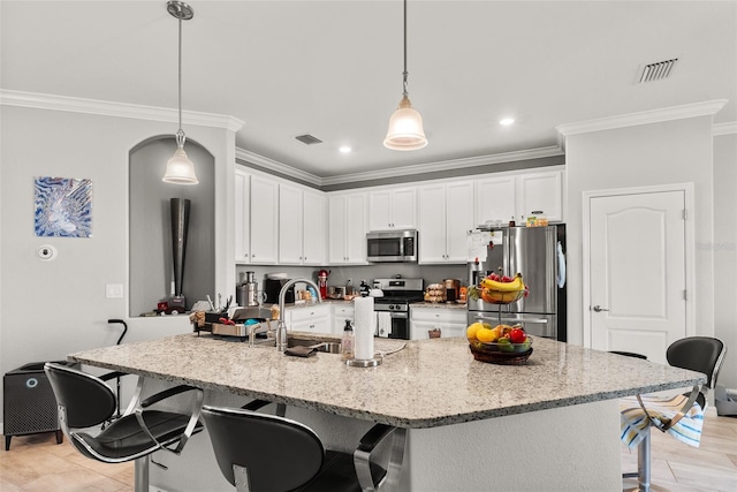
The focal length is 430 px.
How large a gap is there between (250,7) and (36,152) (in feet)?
7.48

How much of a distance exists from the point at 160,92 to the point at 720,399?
17.1ft

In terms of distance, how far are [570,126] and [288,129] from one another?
8.67 ft

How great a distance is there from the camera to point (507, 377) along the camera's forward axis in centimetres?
155

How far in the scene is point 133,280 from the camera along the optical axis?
3711 mm

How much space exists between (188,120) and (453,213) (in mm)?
3014

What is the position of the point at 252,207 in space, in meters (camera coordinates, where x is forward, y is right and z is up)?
(4.62, -1.23, 0.40)

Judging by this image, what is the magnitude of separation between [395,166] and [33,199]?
12.4 feet

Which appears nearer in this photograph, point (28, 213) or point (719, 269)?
point (28, 213)

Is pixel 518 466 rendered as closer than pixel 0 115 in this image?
Yes

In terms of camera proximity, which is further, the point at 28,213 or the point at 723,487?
the point at 28,213

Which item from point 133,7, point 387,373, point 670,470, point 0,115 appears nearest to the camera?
point 387,373

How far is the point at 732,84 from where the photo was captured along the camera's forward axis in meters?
3.19

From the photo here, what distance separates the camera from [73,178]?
3.43m

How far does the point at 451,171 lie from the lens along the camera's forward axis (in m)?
5.41

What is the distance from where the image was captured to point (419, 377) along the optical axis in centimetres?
157

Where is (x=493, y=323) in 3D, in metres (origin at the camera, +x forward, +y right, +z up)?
(4.46, 1.29, -0.79)

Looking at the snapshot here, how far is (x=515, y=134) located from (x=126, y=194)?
362 cm

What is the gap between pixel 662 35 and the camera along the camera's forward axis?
2.53 m

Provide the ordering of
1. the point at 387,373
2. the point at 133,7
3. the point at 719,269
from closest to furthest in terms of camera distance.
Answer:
the point at 387,373, the point at 133,7, the point at 719,269

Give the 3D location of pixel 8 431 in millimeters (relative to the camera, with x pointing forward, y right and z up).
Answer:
(2994, -2483, -1279)

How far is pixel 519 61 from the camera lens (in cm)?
285

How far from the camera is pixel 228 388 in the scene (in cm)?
150
